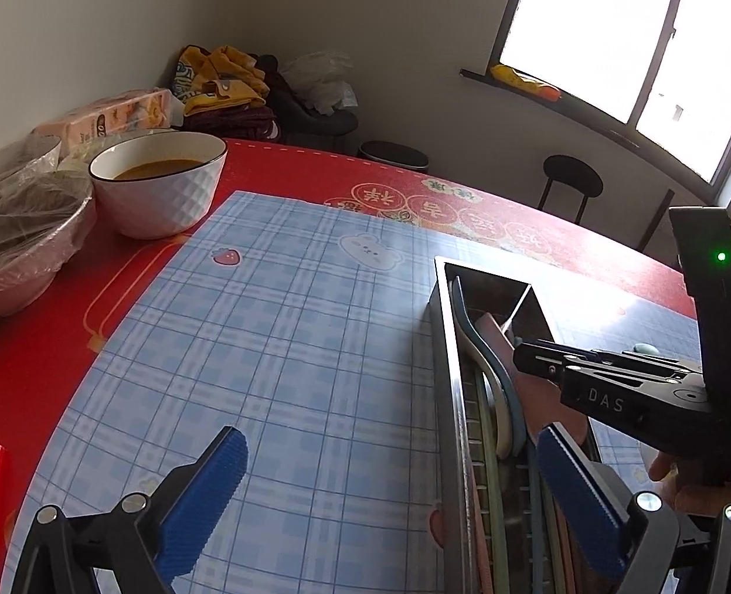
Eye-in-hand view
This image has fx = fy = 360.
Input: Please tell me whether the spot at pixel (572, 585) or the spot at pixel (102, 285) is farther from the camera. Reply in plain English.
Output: Probably the spot at pixel (102, 285).
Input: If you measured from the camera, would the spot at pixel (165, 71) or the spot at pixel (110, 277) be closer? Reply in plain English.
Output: That's the spot at pixel (110, 277).
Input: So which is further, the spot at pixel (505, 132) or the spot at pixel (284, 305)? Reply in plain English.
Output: The spot at pixel (505, 132) sits farther back.
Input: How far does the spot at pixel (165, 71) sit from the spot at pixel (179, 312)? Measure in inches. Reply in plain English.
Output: It comes to 31.5in.
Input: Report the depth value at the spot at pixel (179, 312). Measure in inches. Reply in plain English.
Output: Roughly 9.6in from the viewpoint.
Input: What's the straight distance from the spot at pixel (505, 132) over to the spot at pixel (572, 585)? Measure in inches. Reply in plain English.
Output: They're about 51.0in apart.
